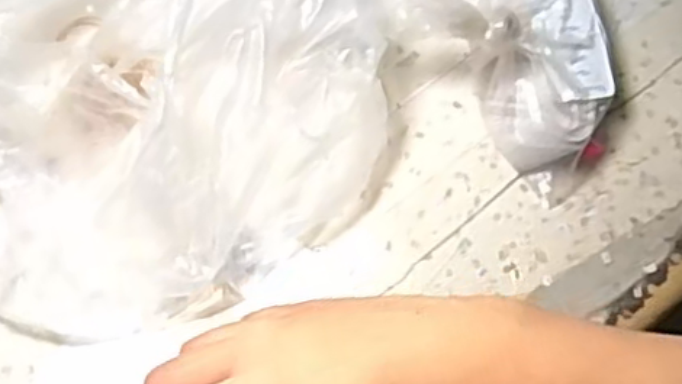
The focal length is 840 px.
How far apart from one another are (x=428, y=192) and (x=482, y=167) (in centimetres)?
4.4

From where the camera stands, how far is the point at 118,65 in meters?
0.574

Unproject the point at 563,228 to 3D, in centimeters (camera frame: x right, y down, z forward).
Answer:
(15.7, 2.5, 59.9)

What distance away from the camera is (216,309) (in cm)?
58.2

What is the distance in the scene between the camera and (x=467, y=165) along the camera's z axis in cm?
61.3

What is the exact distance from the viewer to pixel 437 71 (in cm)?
64.1

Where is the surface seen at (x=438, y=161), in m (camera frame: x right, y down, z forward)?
(0.072, -0.023, 0.617)

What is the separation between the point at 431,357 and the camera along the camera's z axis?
1.090ft

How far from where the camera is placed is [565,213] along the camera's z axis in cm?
60.2

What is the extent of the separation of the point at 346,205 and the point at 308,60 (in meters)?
0.117

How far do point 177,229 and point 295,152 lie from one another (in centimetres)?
12.2

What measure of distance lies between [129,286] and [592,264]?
318mm

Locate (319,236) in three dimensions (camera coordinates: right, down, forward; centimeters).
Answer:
(-1.5, 3.1, 59.7)

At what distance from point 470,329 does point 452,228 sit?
0.853 ft

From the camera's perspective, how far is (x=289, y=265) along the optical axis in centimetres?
58.9

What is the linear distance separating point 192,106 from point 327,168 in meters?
0.119

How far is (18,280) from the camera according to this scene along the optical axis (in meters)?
0.570

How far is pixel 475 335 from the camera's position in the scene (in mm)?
340
